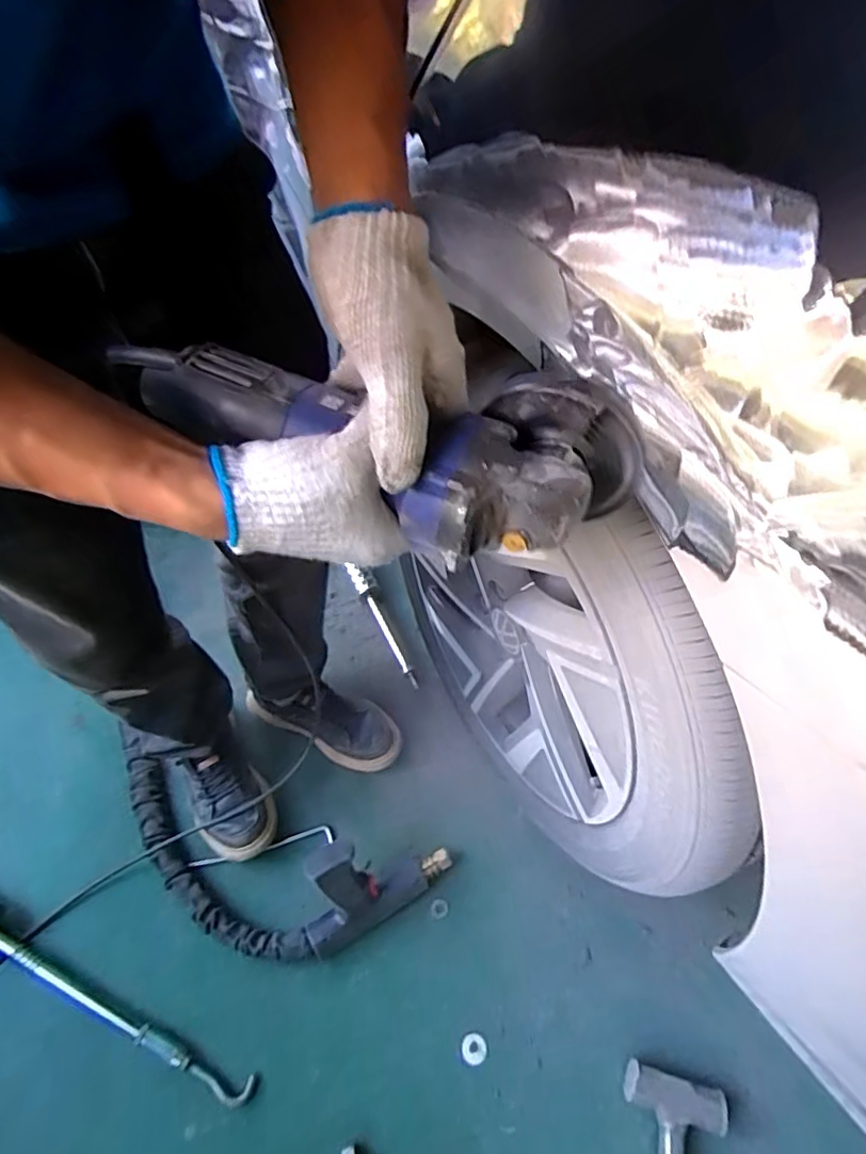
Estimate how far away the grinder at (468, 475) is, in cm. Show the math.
Opposite edges: (149, 414), (640, 453)
Actual size ≈ 28.4 cm
Size in the image = sqrt((640 - 149)^2 + (453 - 414)^2) = 493 px
Focal length ≈ 610 px
Depth = focal length * actual size / size in the image = 610 * 28.4 / 493 = 35.1 cm
